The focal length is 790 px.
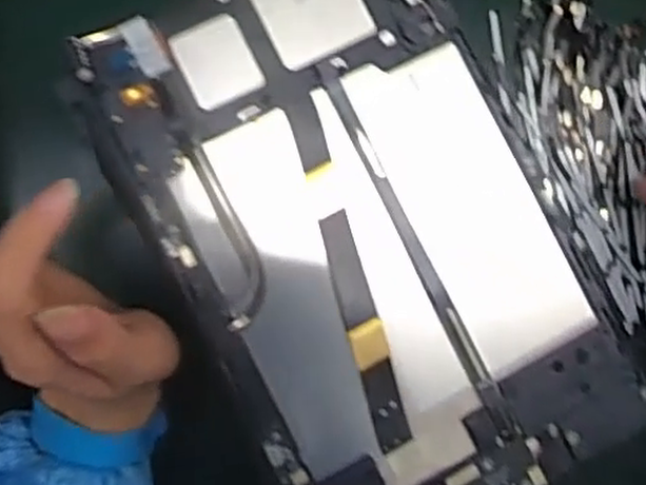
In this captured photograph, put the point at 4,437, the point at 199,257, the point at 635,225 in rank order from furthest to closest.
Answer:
the point at 635,225
the point at 4,437
the point at 199,257

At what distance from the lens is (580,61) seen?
1.425 ft

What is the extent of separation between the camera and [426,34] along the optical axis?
1.042 ft

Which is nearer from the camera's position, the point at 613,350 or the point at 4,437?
the point at 613,350

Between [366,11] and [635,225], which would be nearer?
[366,11]

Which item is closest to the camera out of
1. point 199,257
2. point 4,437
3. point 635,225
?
point 199,257

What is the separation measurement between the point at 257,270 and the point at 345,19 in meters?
0.109

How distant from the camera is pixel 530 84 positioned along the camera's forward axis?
432 mm

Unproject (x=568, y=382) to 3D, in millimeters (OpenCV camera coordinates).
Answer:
(100, 56, 323)

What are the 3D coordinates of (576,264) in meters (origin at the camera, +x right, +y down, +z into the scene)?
(0.106, 0.009, 0.327)

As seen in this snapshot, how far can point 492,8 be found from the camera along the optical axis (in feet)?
1.408

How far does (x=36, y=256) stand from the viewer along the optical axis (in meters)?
0.248

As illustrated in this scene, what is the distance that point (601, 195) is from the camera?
0.436 metres

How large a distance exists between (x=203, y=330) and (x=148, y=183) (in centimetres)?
6.1

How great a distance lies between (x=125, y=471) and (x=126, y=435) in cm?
1.5

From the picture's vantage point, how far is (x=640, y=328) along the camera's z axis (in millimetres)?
441

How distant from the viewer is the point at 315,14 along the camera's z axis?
317mm

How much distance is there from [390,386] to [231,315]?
6.9cm

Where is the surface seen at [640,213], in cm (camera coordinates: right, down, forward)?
(17.9, -1.7, 43.9)

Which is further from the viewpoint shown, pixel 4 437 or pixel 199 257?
pixel 4 437

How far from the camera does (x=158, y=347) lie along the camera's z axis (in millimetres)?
303

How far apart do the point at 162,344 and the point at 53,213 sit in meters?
0.080
